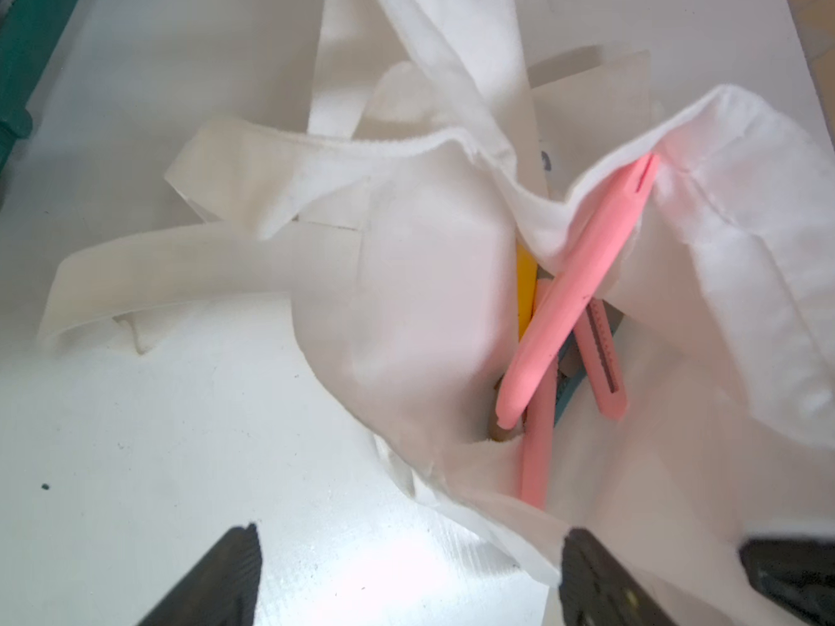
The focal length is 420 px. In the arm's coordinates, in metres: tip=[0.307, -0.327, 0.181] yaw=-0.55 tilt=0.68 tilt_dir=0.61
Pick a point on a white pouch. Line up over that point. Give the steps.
White pouch: pixel (818, 417)
Where the gripper would land: (326, 446)
Offset right in the image ≈ 0.106 m
Offset up in the image ≈ 0.026 m
Image right, in the arm's axes = (cos(yaw), sin(yaw)) = (cos(-0.55), sin(-0.55)) = (0.853, -0.523)
Image up, in the arm's axes = (-sin(yaw), cos(yaw)) = (0.523, 0.853)
Move = offset right * image right + offset up * image up = 0.106 * (0.853, -0.523) + 0.026 * (0.523, 0.853) = (0.104, -0.033) m
Target = tip + move = (0.307, -0.327) + (0.104, -0.033) = (0.411, -0.360) m
Length of the move = sqrt(0.104^2 + (-0.033)^2) = 0.109 m
Lined up already (within 0.02 m)? 0.109 >= 0.02, so no
